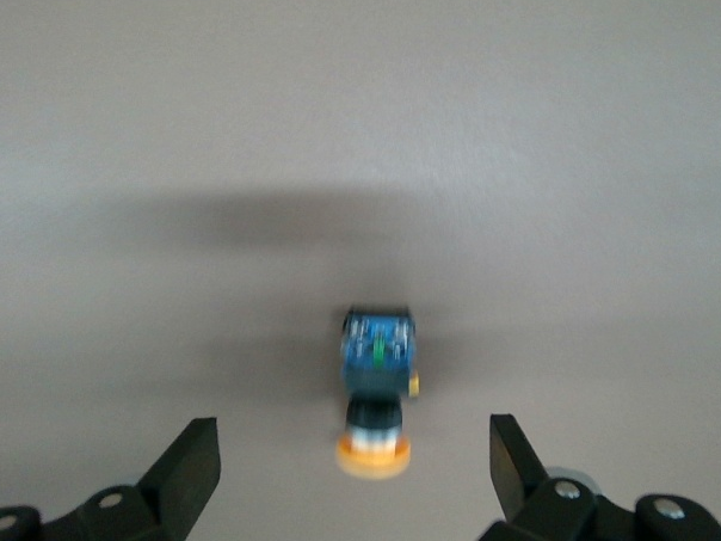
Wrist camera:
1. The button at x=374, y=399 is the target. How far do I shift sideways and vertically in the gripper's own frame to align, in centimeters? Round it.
1 centimeter to the right, then 2 centimeters down
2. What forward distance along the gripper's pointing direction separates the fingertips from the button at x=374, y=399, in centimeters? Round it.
approx. 7 centimeters
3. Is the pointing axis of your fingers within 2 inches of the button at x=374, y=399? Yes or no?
yes
